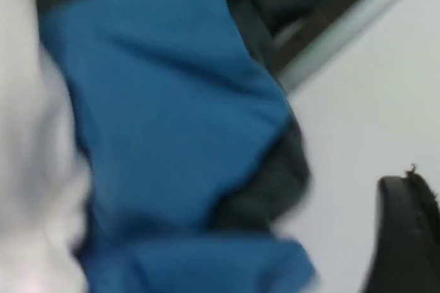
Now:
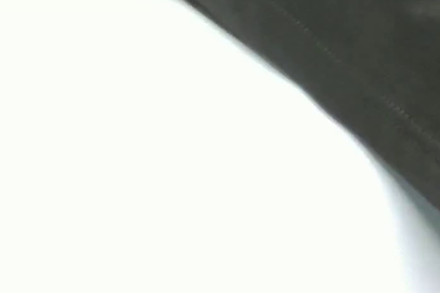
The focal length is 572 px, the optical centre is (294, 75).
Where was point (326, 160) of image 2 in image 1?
out of view
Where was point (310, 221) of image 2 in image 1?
out of view
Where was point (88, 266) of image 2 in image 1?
out of view
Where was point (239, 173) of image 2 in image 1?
out of view
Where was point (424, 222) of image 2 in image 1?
out of view
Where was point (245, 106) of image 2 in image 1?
out of view
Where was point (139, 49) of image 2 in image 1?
out of view
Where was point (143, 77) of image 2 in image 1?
out of view
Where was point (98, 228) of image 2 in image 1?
out of view
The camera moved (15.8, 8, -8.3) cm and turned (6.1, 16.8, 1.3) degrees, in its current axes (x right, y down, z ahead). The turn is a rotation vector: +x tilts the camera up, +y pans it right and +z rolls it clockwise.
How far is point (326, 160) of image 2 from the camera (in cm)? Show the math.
Match in image 1: out of view, so can't triangulate
Depth ≈ 25.5 cm
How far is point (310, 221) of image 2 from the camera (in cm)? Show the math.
Match in image 1: out of view, so can't triangulate
Depth ≈ 24.9 cm
